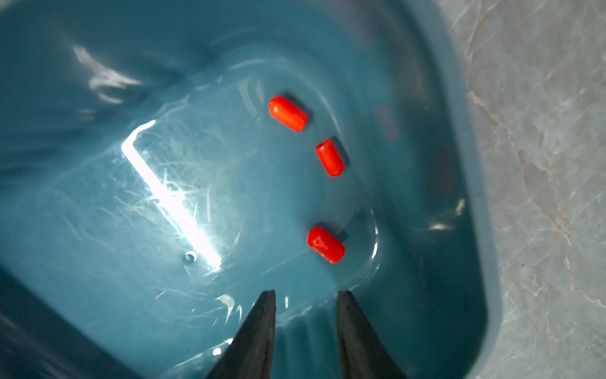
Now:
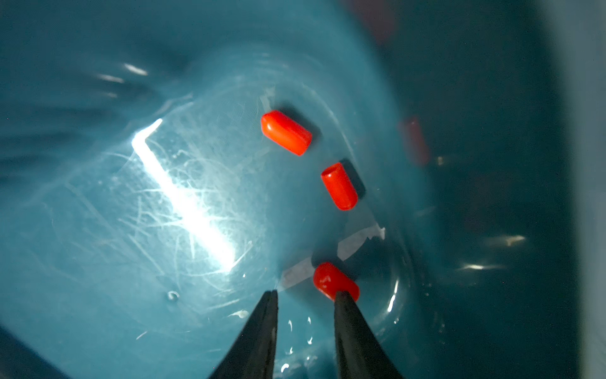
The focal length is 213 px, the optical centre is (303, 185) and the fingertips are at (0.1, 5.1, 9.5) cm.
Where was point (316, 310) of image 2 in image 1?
[310, 267]
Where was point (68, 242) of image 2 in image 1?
[99, 209]
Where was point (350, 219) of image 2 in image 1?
[338, 186]
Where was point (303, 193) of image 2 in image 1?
[301, 165]
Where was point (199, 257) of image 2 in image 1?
[214, 221]
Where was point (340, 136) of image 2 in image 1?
[330, 118]
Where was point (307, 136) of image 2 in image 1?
[304, 117]
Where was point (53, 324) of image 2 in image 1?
[81, 287]
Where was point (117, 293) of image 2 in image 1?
[141, 256]
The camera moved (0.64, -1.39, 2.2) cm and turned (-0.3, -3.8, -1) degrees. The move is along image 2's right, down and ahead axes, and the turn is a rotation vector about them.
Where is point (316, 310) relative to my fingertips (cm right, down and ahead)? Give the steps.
In image 1: (310, 267)
Lens distortion: small
With the camera's turn undone = (310, 267) rotated by (0.3, 3.8, 1) degrees = (323, 266)
Parallax in y = 266 - 310 = -44 px
Pixels from centre = 266 - 185 = 81 px
Depth = (focal length * move down - pixels from centre * move ahead) / parallax = (213 * (-1.39) - 81 * 2.2) / (-44) = (-296.07 - 178.2) / (-44) = -474.27 / (-44) = 10.8 cm
Right of the camera ≈ 0.7 cm
Down from the camera ≈ 5.9 cm
Offset = (right, down, depth) - fingertips = (0.7, 5.9, 10.8) - (0.1, 5.1, 9.5) = (0.6, 0.8, 1.3) cm
Between the fingers? maybe
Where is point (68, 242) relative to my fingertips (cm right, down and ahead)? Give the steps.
In image 1: (99, 209)
Lens distortion: small
With the camera's turn undone = (99, 209) rotated by (0.3, 3.8, 1) degrees = (124, 203)
Parallax in x = 124 - 68 = 56 px
Pixels from centre = 124 - 303 = -179 px
Depth = (focal length * move right - pixels from centre * move ahead) / parallax = (213 * 0.64 - (-179) * 2.2) / 56 = (136.32 - (-393.8)) / 56 = 530.12 / 56 = 9.5 cm
Right of the camera = (x - centre x) * depth / focal length = (68 - 303) * 9.5 / 213 = -10.5 cm
Down from the camera = (y - centre y) * depth / focal length = (242 - 185) * 9.5 / 213 = 2.5 cm
Offset = (right, down, depth) - fingertips = (-10.5, 2.5, 9.5) - (0.1, 5.1, 9.5) = (-10.6, -2.6, 0.0) cm
Between the fingers? no
